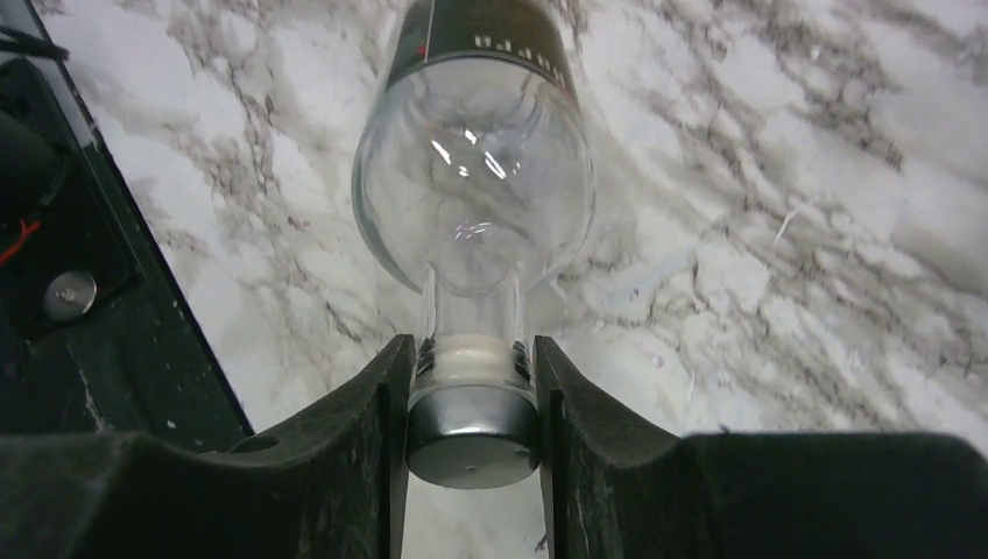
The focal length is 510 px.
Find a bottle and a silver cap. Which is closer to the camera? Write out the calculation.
Bottle: at (474, 191), depth ≈ 17.4 cm
Silver cap: at (474, 419), depth ≈ 11.0 cm
Comparison: 11.0 < 17.4
Closer: silver cap
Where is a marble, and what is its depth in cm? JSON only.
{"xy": [767, 302], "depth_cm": 26.7}
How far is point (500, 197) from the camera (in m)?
0.175
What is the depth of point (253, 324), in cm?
28.1
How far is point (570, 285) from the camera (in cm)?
27.7
